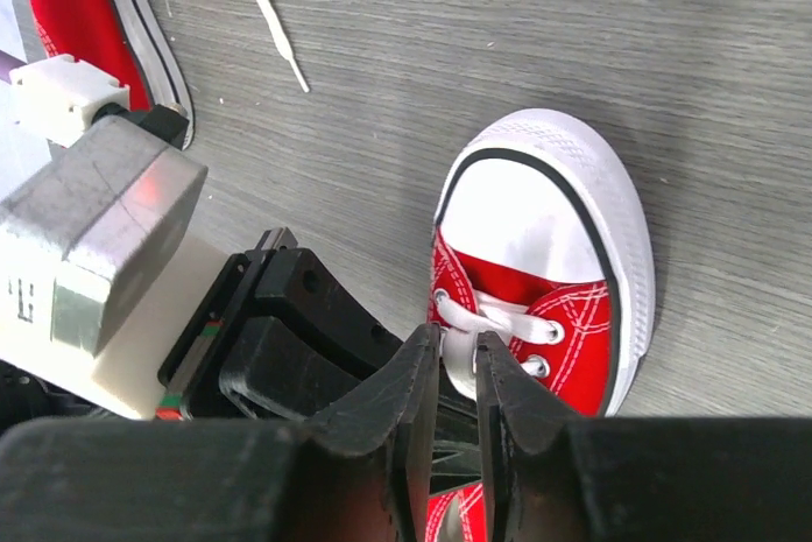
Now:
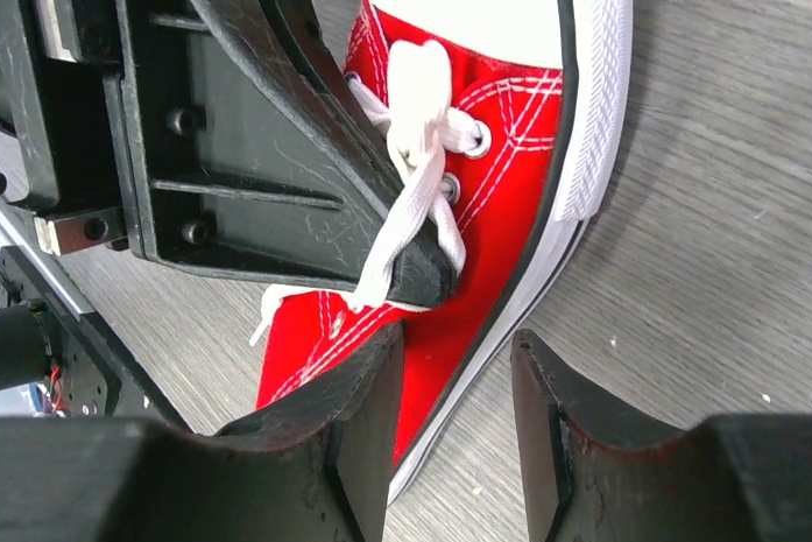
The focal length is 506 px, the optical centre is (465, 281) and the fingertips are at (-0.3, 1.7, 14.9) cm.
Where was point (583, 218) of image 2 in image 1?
[642, 354]
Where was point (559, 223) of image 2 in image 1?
[626, 367]
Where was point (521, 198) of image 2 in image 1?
[594, 363]
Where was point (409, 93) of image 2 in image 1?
[493, 310]
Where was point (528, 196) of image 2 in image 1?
[599, 360]
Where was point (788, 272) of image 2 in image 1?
[807, 366]
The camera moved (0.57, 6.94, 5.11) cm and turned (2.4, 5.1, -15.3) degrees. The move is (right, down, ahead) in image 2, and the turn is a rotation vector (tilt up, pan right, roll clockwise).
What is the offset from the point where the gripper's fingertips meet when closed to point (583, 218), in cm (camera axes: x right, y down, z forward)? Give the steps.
Match in image 1: (642, 354)
Lens distortion: small
Corrected for the turn = (642, 354) rotated by (-2.4, -5.1, 15.3) degrees = (567, 411)
Disparity in y = 411 - 218 = 193 px
Pixels from centre = 411 - 281 = 130 px
Depth = (focal length * move down - pixels from centre * move ahead) / disparity = (506 * 6.94 - 130 * 5.11) / 193 = (3511.64 - 664.3) / 193 = 2847.34 / 193 = 14.8 cm
Right of the camera = (x - centre x) * depth / focal length = (583 - 465) * 14.8 / 506 = 3.5 cm
Down from the camera = (y - centre y) * depth / focal length = (218 - 281) * 14.8 / 506 = -1.8 cm
Offset = (right, down, depth) - fingertips = (3.5, -1.8, 14.8) - (-0.3, 1.7, 14.9) = (3.8, -3.5, -0.1) cm
Between the fingers? no
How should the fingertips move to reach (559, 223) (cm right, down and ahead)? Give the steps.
Match in image 1: (626, 367)
Lens distortion: small
Corrected for the turn = (626, 367) rotated by (-2.4, -5.1, 15.3) degrees = (549, 420)
Disparity in y = 420 - 223 = 197 px
Pixels from centre = 420 - 281 = 139 px
Depth = (focal length * move down - pixels from centre * move ahead) / disparity = (506 * 6.94 - 139 * 5.11) / 197 = (3511.64 - 710.29) / 197 = 2801.35 / 197 = 14.2 cm
Right of the camera = (x - centre x) * depth / focal length = (559 - 465) * 14.2 / 506 = 2.6 cm
Down from the camera = (y - centre y) * depth / focal length = (223 - 281) * 14.2 / 506 = -1.6 cm
Offset = (right, down, depth) - fingertips = (2.6, -1.6, 14.2) - (-0.3, 1.7, 14.9) = (2.9, -3.3, -0.7) cm
Between the fingers? no
